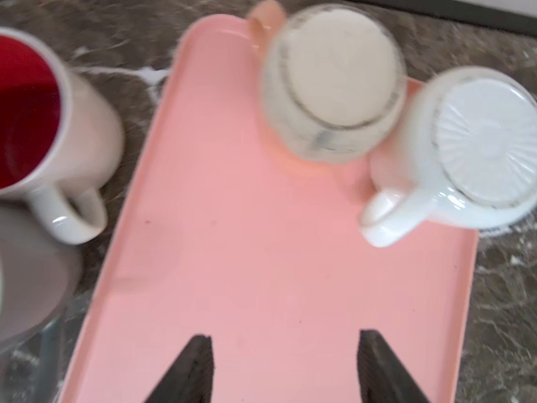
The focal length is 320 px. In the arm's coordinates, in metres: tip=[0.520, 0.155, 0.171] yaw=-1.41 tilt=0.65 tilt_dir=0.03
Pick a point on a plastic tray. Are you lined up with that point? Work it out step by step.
Plastic tray: at (250, 269)
Going straight down, the gripper lands at: (263, 276)
Offset right in the picture: about -0.010 m
Offset up in the picture: about 0.006 m
Picture right, in the arm's axes = (cos(yaw), sin(yaw)) = (cos(-1.41), sin(-1.41)) = (0.160, -0.987)
Picture up, in the arm's axes = (-sin(yaw), cos(yaw)) = (0.987, 0.160)
Move = offset right * picture right + offset up * picture up = -0.010 * (0.160, -0.987) + 0.006 * (0.987, 0.160) = (0.004, 0.011) m
Target = tip + move = (0.520, 0.155) + (0.004, 0.011) = (0.524, 0.166) m
Distance to move = sqrt(0.004^2 + 0.011^2) = 0.012 m
Lined up (within 0.02 m)? 0.012 < 0.02, so yes
